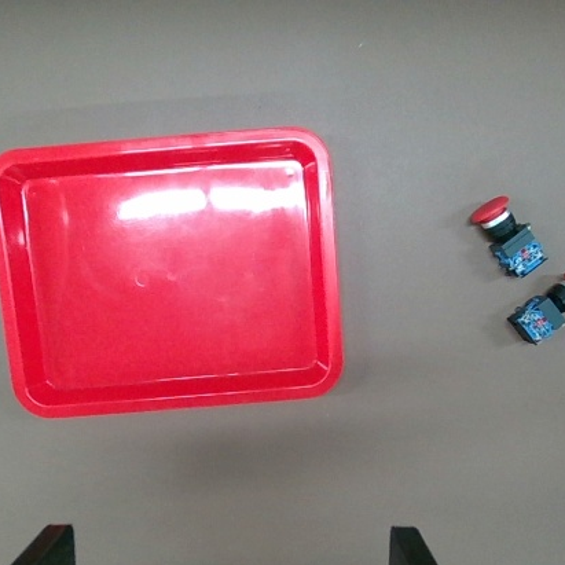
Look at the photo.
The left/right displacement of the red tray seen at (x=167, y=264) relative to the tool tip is 93 mm to the left.
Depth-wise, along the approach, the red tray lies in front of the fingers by 391 mm.
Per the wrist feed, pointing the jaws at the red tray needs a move up.
